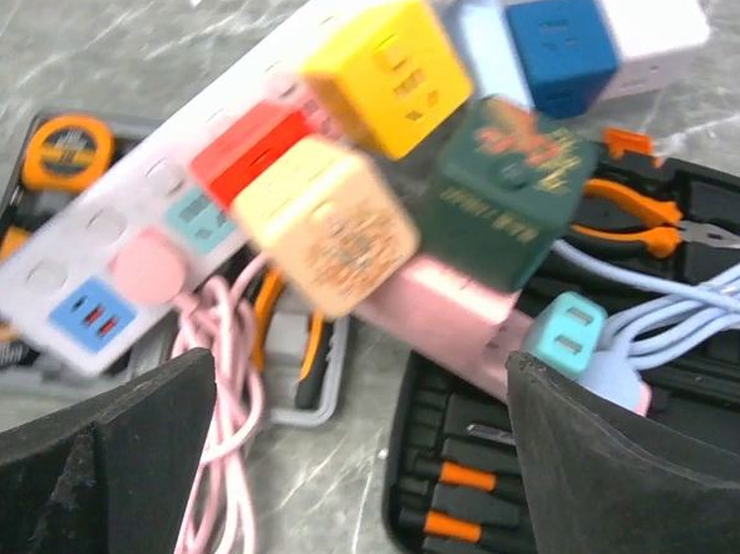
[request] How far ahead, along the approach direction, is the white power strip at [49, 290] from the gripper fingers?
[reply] 10.9 cm.
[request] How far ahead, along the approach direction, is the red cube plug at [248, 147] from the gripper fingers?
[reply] 14.2 cm.
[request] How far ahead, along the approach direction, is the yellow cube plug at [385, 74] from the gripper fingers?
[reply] 17.5 cm.
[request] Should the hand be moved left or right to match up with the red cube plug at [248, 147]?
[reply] Left.
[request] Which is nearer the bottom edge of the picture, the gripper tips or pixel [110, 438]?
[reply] Pixel [110, 438].
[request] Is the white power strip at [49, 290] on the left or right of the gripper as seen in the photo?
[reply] Left.
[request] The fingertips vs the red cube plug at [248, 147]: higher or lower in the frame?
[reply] Lower.
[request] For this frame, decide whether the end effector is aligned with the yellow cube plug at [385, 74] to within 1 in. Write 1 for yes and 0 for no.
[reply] 1
